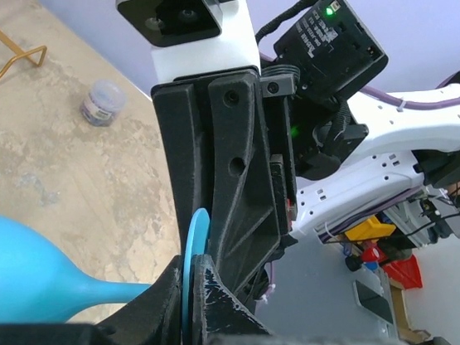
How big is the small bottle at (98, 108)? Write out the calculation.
Physical size ~ 7.5 cm
Edges: (89, 121), (116, 85)
Size in the image = sqrt((116 - 89)**2 + (121 - 85)**2) = 45 px
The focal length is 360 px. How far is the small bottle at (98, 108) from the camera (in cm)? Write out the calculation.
Depth = focal length * physical size / size in the image = 360 * 7.5 / 45 = 60.0 cm
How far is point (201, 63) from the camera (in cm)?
18.6
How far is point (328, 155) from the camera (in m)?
0.30
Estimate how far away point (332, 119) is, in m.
0.29
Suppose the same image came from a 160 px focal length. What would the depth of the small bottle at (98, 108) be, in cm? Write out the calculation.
Depth = focal length * physical size / size in the image = 160 * 7.5 / 45 = 26.7 cm
